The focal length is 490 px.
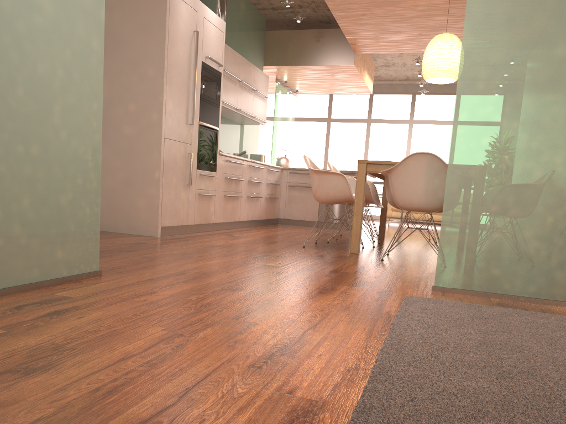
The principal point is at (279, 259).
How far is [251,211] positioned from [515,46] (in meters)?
4.48

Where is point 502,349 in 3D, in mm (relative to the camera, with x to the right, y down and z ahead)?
(725, 293, 1588)

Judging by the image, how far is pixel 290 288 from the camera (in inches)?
97.4

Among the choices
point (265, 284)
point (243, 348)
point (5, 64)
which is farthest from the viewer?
point (265, 284)

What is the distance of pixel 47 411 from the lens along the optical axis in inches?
38.8

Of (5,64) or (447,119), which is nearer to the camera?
(5,64)

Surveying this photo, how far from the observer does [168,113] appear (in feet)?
14.5

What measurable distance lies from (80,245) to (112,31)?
2.97 metres

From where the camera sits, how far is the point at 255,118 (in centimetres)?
725

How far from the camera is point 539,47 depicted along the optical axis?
2.42 meters

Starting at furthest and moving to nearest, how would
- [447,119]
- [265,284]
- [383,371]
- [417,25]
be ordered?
[447,119], [417,25], [265,284], [383,371]

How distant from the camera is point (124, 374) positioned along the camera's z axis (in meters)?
1.20

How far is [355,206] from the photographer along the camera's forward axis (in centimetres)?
423

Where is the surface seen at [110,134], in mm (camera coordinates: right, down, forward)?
(-1572, -1157, 4536)

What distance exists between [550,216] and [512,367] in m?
1.40

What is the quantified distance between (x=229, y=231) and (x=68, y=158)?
354 centimetres

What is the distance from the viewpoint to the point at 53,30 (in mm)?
2001

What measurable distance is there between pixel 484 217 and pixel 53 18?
2.23 meters

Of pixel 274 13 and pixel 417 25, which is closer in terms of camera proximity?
pixel 417 25

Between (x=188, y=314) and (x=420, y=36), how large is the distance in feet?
21.0

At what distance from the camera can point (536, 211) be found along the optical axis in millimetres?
2503

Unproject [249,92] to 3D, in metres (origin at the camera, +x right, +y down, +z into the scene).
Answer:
(-0.43, -2.37, 6.91)
